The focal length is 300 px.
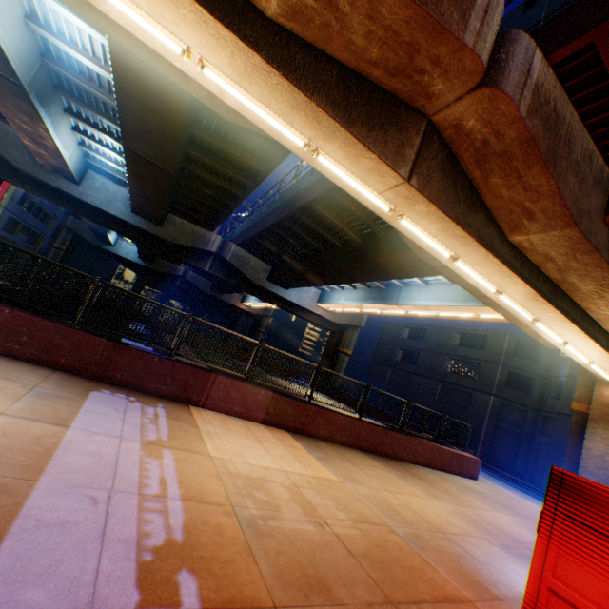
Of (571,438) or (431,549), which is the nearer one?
(431,549)

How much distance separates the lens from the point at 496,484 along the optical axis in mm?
14656

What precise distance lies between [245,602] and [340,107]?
6779 mm

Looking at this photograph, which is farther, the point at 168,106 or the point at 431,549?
the point at 168,106

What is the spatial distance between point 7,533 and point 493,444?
32760 mm

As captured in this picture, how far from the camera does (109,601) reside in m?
2.21

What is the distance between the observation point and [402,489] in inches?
309

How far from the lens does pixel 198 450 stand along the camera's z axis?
212 inches

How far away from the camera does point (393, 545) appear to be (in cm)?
468

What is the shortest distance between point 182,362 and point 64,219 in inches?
2883

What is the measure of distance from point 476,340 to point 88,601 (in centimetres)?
3480

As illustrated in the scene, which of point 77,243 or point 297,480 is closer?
point 297,480

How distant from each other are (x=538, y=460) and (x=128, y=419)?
31.0m

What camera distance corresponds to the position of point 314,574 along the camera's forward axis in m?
3.34

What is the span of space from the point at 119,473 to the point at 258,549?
6.38 feet

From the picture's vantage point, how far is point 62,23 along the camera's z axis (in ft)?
31.8

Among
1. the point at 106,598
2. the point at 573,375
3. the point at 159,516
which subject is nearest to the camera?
the point at 106,598

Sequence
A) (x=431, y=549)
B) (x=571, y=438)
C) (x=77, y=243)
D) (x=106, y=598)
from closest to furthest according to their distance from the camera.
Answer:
1. (x=106, y=598)
2. (x=431, y=549)
3. (x=571, y=438)
4. (x=77, y=243)

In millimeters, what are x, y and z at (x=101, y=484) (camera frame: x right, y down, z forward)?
(-2304, 2045, 3453)

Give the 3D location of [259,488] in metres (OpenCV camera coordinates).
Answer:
(-0.72, 2.93, 4.84)

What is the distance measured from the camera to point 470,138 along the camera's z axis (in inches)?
247

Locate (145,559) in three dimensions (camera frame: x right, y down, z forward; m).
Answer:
(-1.40, 2.25, 2.68)

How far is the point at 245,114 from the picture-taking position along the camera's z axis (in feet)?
19.8
